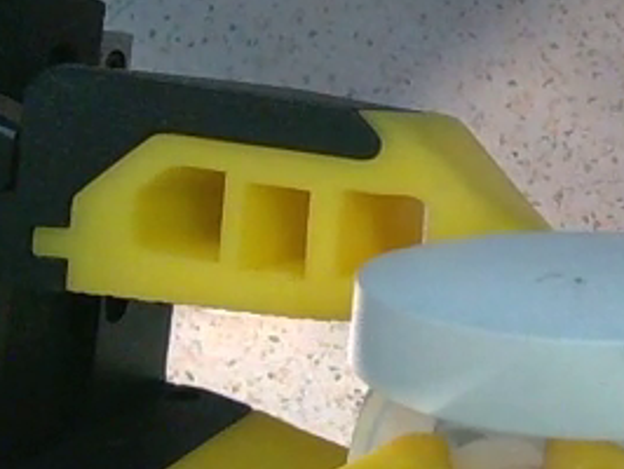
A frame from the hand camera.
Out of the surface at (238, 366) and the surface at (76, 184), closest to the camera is the surface at (76, 184).
